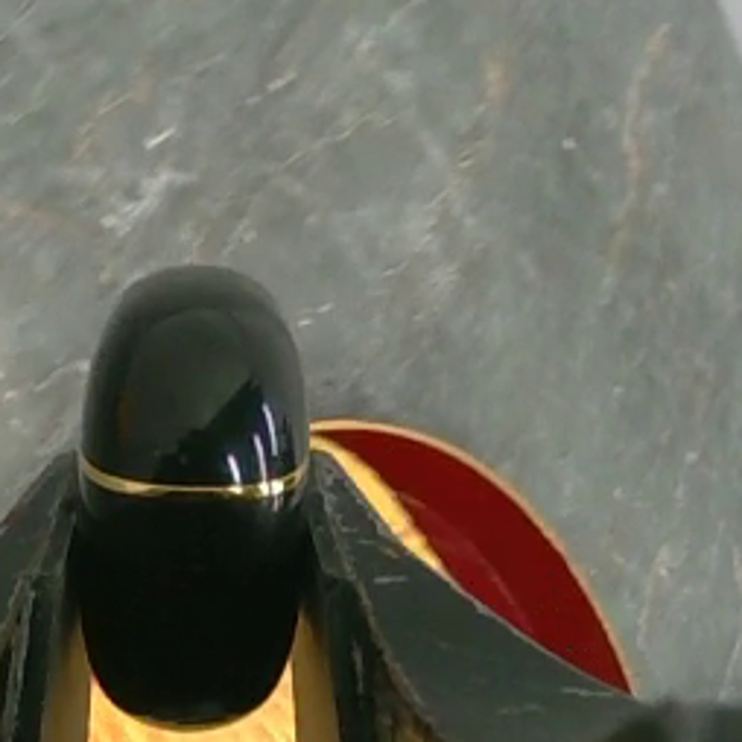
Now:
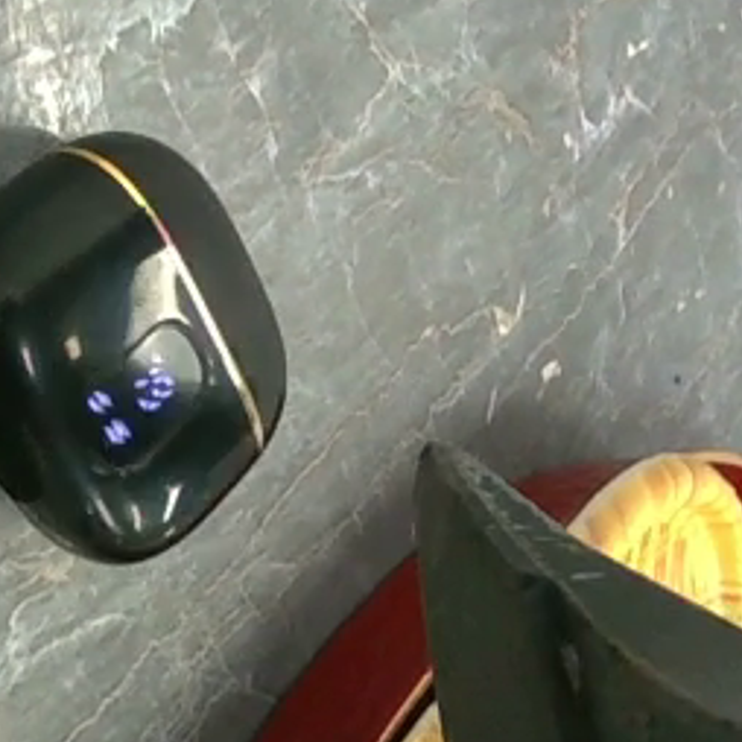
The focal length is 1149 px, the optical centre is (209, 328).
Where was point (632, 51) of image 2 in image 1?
[154, 140]
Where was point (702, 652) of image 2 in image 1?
on the gripper
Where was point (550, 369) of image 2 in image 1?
hidden
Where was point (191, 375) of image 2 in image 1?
moved
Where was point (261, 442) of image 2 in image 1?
moved
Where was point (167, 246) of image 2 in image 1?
moved
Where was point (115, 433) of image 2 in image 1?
moved
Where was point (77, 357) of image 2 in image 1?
moved
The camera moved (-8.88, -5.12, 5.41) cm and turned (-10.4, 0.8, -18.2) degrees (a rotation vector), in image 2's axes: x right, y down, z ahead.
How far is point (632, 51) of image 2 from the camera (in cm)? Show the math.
Same point in image 1: (154, 140)
Lens distortion: small
Corrected for the turn = (154, 140) rotated by (10.4, -0.8, 18.2) degrees = (234, -91)
Parallax in x = 234 - 632 = -398 px
Pixels from centre = 234 - 209 = 25 px
Depth = (focal length * move right - pixels from centre * move ahead) / parallax = (1149 * (-8.88) - 25 * 5.41) / (-398) = (-10203.12 - 135.25) / (-398) = -10338.37 / (-398) = 26.0 cm
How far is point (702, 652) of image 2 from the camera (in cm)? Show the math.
Same point in image 1: it moves with the camera, so can't triangulate
Depth by eye ≈ 8.4 cm
